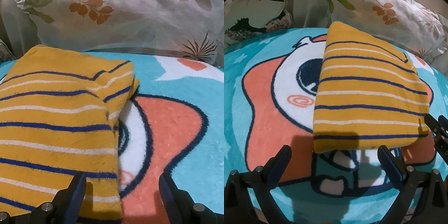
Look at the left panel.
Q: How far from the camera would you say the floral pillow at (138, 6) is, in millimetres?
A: 243 millimetres.
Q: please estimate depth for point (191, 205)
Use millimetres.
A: 68 millimetres.
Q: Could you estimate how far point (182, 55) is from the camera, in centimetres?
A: 31.6 centimetres.
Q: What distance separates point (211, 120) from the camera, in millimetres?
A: 199 millimetres.
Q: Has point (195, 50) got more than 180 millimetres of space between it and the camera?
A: Yes.
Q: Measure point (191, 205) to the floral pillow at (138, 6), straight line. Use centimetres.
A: 29.6 centimetres.
